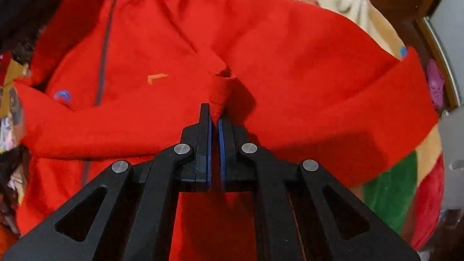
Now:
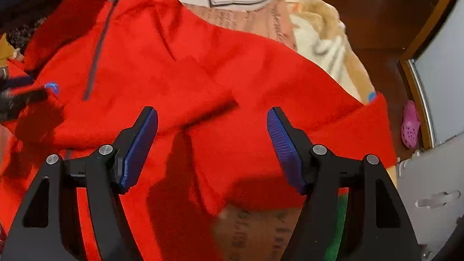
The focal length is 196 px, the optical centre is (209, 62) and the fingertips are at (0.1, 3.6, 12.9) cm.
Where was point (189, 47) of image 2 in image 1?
[202, 24]
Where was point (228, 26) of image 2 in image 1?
out of view
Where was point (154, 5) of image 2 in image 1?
out of view
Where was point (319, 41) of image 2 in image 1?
out of view
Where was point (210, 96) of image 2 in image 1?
[235, 71]
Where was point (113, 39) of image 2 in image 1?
[119, 32]
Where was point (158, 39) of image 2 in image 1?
[167, 23]
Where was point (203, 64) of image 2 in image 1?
[221, 39]
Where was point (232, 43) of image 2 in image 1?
[249, 11]
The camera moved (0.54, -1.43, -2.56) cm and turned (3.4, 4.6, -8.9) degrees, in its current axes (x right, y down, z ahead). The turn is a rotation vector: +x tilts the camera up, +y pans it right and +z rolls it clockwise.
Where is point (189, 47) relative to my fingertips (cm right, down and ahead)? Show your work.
In image 1: (202, 24)
Lens distortion: small
Without the rotation = (202, 24) rotated by (-3.4, -4.6, 8.9) degrees = (191, 34)
Shift in y = 34 - 47 = -13 px
Pixels from centre = 34 - 62 = -28 px
Depth = (focal length * move down - pixels from centre * move ahead) / shift = (196 * (-1.43) - (-28) * (-2.56)) / (-13) = (-280.28 - 71.68) / (-13) = -351.96 / (-13) = 27.1 cm
Right of the camera = (x - centre x) * depth / focal length = (189 - 209) * 27.1 / 196 = -2.8 cm
Down from the camera = (y - centre y) * depth / focal length = (47 - 62) * 27.1 / 196 = -2.1 cm
From the fingertips = (right, down, depth) - fingertips = (-2.8, -2.1, 27.1) - (0.1, 3.6, 12.9) = (-2.9, -5.7, 14.2) cm
Would closing now pinch that exact spot? no
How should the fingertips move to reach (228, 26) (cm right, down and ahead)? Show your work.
In image 1: out of view, so can't triangulate
Depth ≈ 30.6 cm
Right of the camera = (x - centre x) * depth / focal length = (228 - 209) * 30.6 / 196 = 3.0 cm
Down from the camera = (y - centre y) * depth / focal length = (26 - 62) * 30.6 / 196 = -5.6 cm
From the fingertips = (right, down, depth) - fingertips = (3.0, -5.6, 30.6) - (0.1, 3.6, 12.9) = (2.9, -9.2, 17.7) cm
Would closing now pinch that exact spot? no
